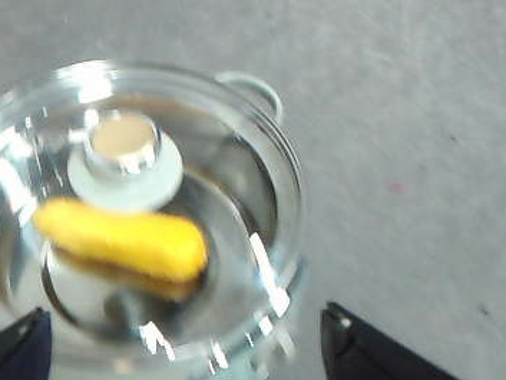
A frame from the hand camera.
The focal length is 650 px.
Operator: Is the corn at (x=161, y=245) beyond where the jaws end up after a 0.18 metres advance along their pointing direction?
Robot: Yes
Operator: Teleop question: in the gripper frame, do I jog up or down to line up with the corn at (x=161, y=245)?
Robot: You'd move down.
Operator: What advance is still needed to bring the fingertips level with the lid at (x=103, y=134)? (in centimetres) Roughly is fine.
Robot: Approximately 26 centimetres.
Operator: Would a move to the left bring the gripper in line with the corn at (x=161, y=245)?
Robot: Yes
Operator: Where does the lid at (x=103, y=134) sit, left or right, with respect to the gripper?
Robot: The lid at (x=103, y=134)? left.
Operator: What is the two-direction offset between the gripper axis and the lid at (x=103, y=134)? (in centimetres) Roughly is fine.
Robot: You'd move 5 centimetres left and 3 centimetres down.
